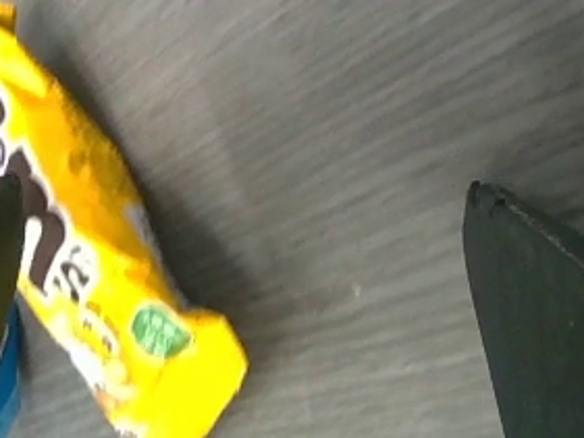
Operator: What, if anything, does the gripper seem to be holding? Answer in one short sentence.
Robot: The gripper doesn't seem to be holding anything, as its dark fingers are wide apart.
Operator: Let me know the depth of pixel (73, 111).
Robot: About 8.3 inches.
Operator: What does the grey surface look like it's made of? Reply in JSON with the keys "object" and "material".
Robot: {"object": "grey surface", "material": "wood or wood-look laminate"}
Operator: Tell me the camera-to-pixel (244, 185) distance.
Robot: It's roughly 7.6 inches from the lens.
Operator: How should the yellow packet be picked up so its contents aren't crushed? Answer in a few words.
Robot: Gently, with a light squeeze
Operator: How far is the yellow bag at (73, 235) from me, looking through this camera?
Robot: The camera is 7.6 inches from the yellow bag at (73, 235).
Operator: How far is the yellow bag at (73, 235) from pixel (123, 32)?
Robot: 2.2 inches
